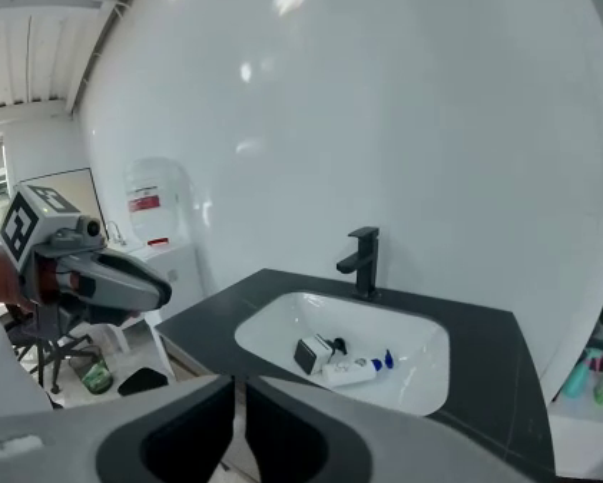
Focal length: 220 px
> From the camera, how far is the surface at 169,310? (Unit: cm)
Approx. 89.0 centimetres.
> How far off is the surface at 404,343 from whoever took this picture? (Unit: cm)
Approx. 49.2 centimetres.
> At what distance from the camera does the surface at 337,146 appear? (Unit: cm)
Approx. 59.5 centimetres.
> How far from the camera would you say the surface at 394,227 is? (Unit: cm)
Approx. 58.5 centimetres.
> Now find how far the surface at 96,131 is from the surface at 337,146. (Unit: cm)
Approx. 223.9 centimetres.
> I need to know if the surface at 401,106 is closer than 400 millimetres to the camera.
No.
